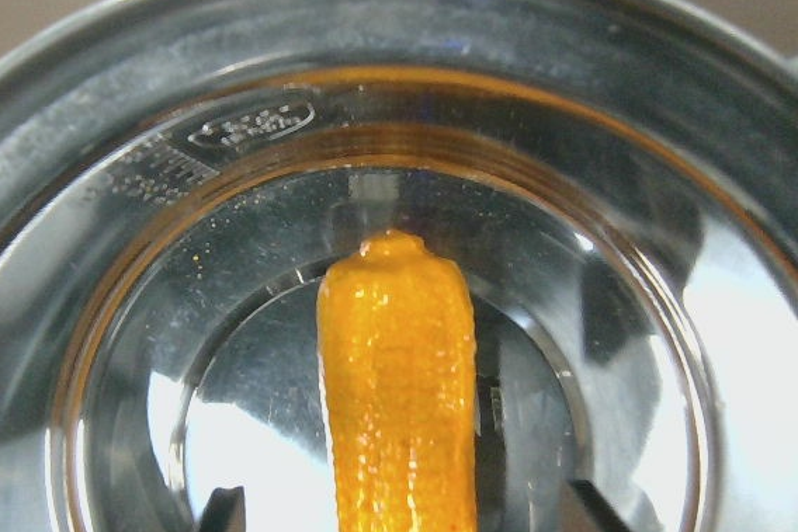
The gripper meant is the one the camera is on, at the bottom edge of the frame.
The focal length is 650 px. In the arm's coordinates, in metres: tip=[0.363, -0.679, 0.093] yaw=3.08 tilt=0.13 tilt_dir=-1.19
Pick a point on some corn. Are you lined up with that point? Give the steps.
Corn: pixel (398, 417)
Where the gripper would land: (399, 484)
Offset right in the picture ≈ 0.001 m
Offset up in the picture ≈ 0.019 m
Picture right, in the arm's axes = (cos(yaw), sin(yaw)) = (cos(3.08), sin(3.08)) = (-0.998, 0.062)
Picture up, in the arm's axes = (-sin(yaw), cos(yaw)) = (-0.062, -0.998)
Move = offset right · picture right + offset up · picture up = 0.001 · (-0.998, 0.062) + 0.019 · (-0.062, -0.998) = (-0.002, -0.019) m
Goal = tip + move = (0.363, -0.679) + (-0.002, -0.019) = (0.361, -0.698) m
Length of the move = √((-0.002)² + (-0.019)²) = 0.019 m
Lined up (within 0.02 m)? 0.019 < 0.02, so yes
